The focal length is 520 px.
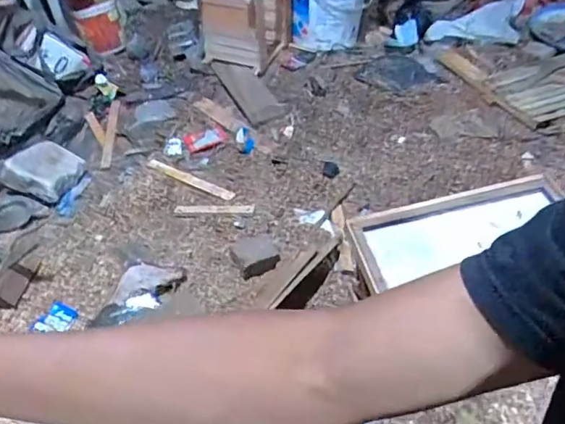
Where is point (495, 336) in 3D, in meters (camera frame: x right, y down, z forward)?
(0.109, 0.064, 0.272)

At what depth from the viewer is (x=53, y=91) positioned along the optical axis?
1.817 meters

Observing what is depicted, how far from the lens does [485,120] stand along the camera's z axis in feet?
5.235

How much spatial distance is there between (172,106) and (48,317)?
0.933 meters

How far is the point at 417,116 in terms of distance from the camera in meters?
1.646

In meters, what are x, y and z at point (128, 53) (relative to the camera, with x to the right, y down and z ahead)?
(-0.631, -0.650, 2.111)

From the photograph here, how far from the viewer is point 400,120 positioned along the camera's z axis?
5.371 ft

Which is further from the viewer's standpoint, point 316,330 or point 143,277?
point 143,277

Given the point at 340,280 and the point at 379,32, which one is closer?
the point at 340,280

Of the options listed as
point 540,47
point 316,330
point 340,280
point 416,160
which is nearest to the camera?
point 316,330

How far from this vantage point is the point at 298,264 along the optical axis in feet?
4.039

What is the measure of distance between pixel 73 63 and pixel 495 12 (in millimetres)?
1568

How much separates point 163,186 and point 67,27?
3.410ft

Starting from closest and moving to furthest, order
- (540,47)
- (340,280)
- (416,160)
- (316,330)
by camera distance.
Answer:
(316,330)
(340,280)
(416,160)
(540,47)

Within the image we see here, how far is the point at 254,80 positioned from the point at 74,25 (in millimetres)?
819

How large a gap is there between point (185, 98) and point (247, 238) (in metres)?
0.784

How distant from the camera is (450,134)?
1573mm

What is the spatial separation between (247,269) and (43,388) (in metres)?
0.930

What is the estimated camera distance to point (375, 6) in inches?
81.27

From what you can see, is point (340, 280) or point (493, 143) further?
point (493, 143)

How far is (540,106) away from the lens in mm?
1611

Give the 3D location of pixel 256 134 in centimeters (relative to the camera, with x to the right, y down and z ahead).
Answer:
(-8.6, -25.0, 168.5)

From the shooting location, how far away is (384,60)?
1.905 meters
